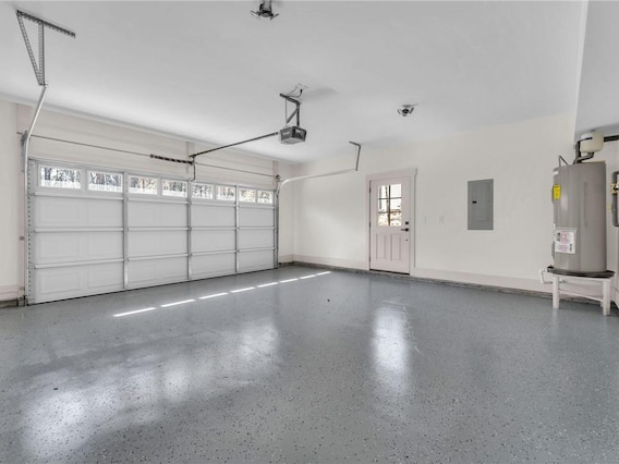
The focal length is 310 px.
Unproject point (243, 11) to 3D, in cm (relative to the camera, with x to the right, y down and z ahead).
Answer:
(-51, -170, 238)

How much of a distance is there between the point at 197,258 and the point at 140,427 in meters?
4.88

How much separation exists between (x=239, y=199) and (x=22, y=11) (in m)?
4.87

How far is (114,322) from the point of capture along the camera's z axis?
11.3ft

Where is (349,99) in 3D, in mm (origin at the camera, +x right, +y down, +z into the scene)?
(511, -1739, 4128)

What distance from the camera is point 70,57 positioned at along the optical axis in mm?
2991

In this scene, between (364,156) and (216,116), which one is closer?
(216,116)

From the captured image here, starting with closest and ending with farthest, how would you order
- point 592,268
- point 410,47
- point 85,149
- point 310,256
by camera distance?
point 410,47, point 592,268, point 85,149, point 310,256

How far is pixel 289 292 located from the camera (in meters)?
5.12

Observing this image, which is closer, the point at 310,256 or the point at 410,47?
the point at 410,47

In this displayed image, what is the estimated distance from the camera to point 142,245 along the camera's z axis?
213 inches

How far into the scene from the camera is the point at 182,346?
2776mm

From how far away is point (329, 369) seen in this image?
92.8 inches

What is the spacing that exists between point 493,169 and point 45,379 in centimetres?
624

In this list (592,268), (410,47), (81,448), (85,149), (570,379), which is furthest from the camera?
(85,149)

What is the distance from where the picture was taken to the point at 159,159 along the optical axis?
18.5ft

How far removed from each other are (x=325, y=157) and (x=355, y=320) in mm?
4989

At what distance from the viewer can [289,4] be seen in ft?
7.60

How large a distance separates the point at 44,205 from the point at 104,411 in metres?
3.92

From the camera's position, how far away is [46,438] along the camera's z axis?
5.05 feet

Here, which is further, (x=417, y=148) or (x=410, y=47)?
(x=417, y=148)

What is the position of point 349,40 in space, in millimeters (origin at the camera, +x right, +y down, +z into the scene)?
(347, -1705, 2803)

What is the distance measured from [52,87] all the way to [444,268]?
6.50 metres
